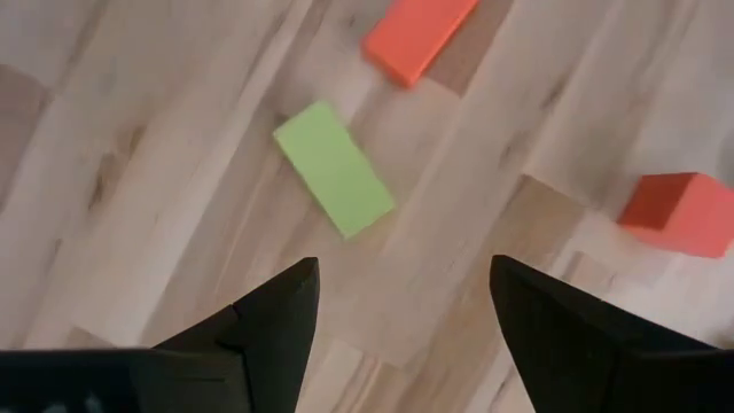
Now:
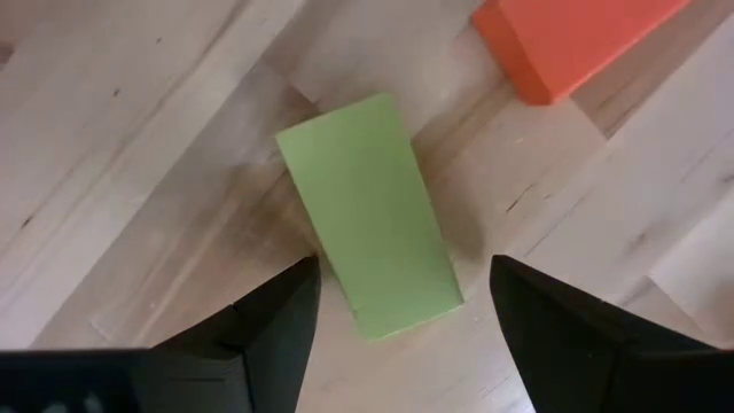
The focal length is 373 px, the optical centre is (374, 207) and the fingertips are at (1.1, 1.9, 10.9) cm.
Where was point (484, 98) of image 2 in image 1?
[380, 93]
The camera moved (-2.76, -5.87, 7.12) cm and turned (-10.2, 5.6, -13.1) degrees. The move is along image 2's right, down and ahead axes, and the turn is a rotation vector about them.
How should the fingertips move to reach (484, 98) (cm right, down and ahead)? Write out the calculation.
Match in image 1: (380, 93)
Lens distortion: small
With the camera's turn undone = (380, 93) rotated by (10.2, -5.6, 13.1) degrees = (378, 16)
Shift in x = 378 - 484 = -106 px
Pixels from centre = 378 - 374 = 4 px
Depth = (focal length * move right - pixels from centre * move ahead) / shift = (373 * (-2.76) - 4 * 7.12) / (-106) = (-1029.48 - 28.48) / (-106) = -1057.96 / (-106) = 10.0 cm
Right of the camera = (x - centre x) * depth / focal length = (484 - 374) * 10.0 / 373 = 2.9 cm
Down from the camera = (y - centre y) * depth / focal length = (98 - 207) * 10.0 / 373 = -2.9 cm
Offset = (right, down, depth) - fingertips = (2.9, -2.9, 10.0) - (1.1, 1.9, 10.9) = (1.8, -4.8, -0.9) cm
Between the fingers? no
